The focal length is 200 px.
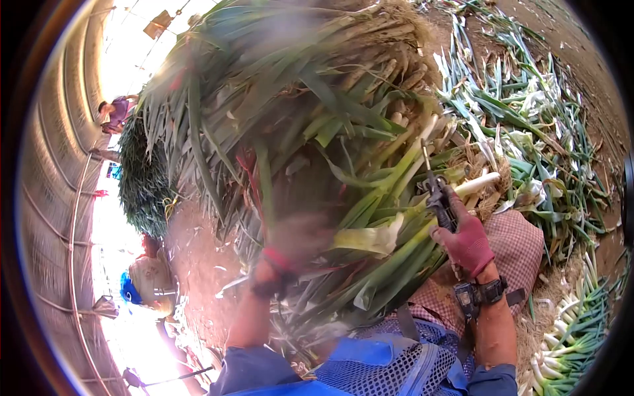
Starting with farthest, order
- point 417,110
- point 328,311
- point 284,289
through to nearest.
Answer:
point 417,110, point 328,311, point 284,289

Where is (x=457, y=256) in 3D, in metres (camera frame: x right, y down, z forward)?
(0.201, 0.088, 0.268)

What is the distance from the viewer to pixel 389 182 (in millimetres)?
472

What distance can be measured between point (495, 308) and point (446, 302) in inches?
5.74

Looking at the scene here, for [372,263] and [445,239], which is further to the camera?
[372,263]

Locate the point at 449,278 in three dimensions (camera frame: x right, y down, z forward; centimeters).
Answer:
(27.9, 18.2, 39.1)

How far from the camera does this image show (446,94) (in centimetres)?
69.0

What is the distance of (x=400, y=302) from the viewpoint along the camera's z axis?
47.9 cm

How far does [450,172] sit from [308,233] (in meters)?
0.391

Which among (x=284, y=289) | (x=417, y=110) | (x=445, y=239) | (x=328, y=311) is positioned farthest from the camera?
(x=417, y=110)

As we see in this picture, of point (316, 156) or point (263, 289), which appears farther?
point (316, 156)

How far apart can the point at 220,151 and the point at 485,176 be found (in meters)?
0.618

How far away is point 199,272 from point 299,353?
1088 mm

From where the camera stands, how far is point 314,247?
1.118ft

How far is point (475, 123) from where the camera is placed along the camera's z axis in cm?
47.4

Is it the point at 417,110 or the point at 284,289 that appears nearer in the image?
the point at 284,289

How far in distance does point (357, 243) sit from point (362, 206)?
114 mm

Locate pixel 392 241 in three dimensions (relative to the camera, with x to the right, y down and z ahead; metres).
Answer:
(0.121, 0.080, 0.380)

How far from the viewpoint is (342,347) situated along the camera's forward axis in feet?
1.028

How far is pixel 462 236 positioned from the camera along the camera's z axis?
0.271m

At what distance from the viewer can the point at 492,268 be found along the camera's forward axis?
0.751 feet

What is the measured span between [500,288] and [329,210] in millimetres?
411

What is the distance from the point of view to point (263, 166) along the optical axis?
0.426m
